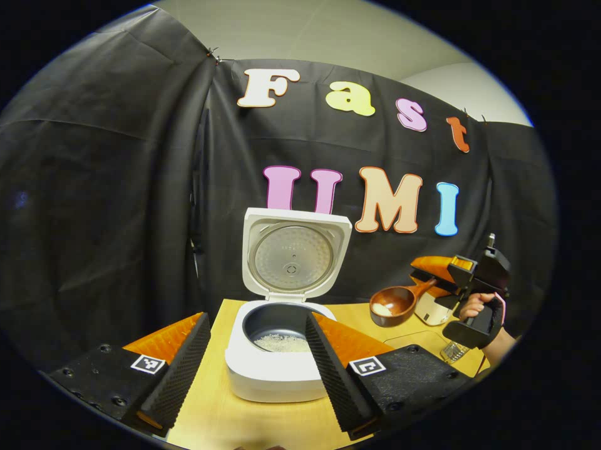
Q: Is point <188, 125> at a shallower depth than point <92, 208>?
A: no
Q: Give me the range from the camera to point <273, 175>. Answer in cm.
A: 78.9
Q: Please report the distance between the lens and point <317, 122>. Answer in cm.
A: 74.3
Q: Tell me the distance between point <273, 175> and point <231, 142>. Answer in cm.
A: 23.8
